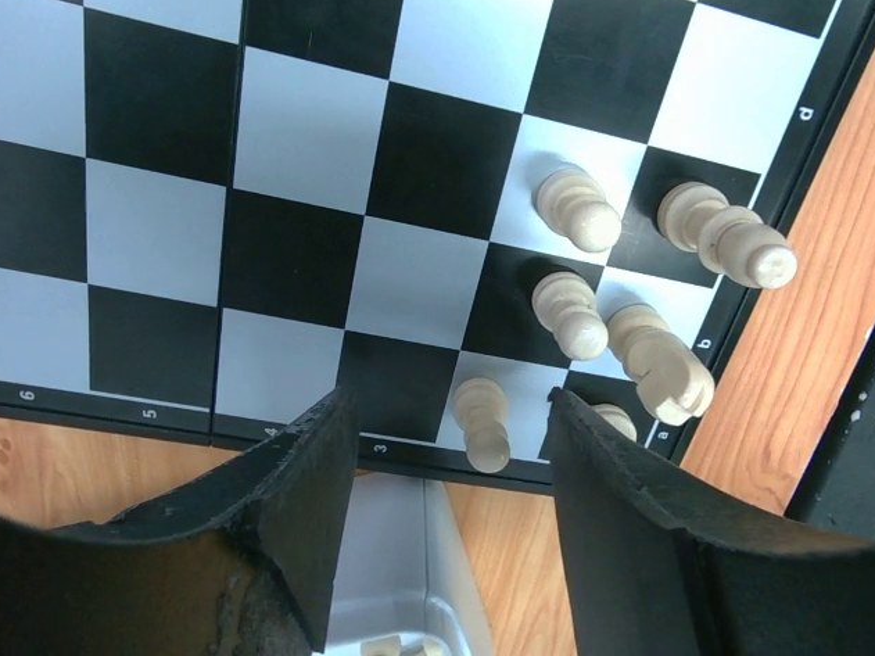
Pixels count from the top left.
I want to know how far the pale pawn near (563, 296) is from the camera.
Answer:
About 14.9 centimetres
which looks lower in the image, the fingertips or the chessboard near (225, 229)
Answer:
The fingertips
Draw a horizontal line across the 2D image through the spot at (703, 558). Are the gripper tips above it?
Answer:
Yes
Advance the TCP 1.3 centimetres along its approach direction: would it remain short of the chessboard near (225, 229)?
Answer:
Yes
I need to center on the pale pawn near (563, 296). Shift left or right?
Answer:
Right
